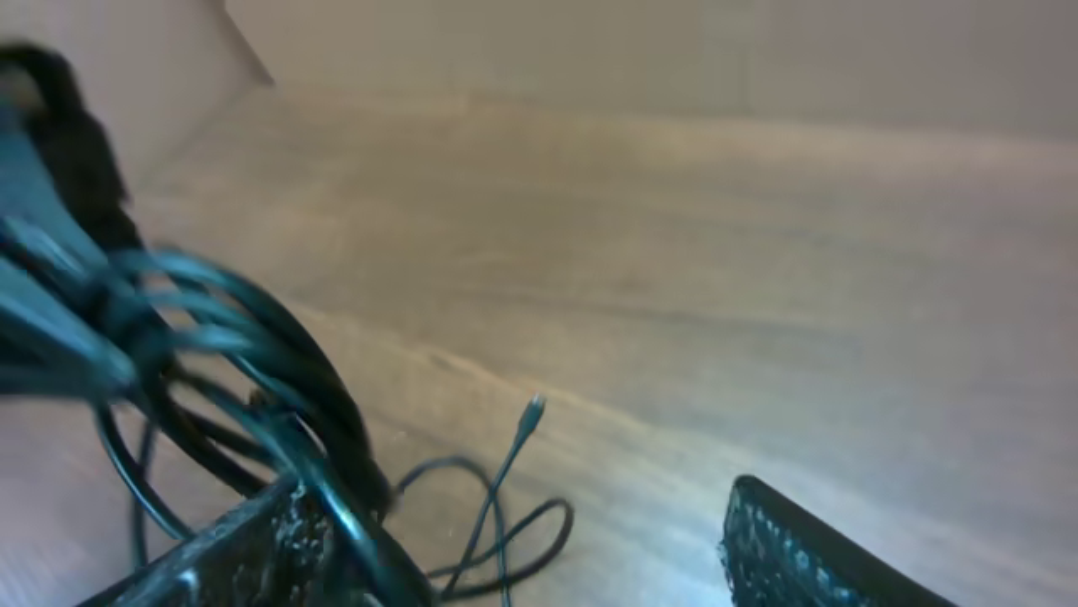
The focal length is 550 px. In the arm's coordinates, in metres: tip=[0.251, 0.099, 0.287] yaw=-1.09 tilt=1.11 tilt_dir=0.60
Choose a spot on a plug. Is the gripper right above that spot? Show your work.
Plug: at (531, 407)
Where the gripper would land: below the picture
Error right in the picture ≈ -0.077 m
Error up in the picture ≈ 0.176 m
Picture right, in the arm's axes = (cos(yaw), sin(yaw)) = (cos(-1.09), sin(-1.09)) = (0.462, -0.887)
Picture up, in the arm's axes = (-sin(yaw), cos(yaw)) = (0.887, 0.462)
Move = error right × picture right + error up × picture up = -0.077 × (0.462, -0.887) + 0.176 × (0.887, 0.462) = (0.121, 0.150) m
Goal = tip + move = (0.251, 0.099) + (0.121, 0.150) = (0.372, 0.249) m
Length of the move = √(0.121² + 0.150²) = 0.193 m
Lined up (within 0.02 m)? 0.193 ≥ 0.02, so no
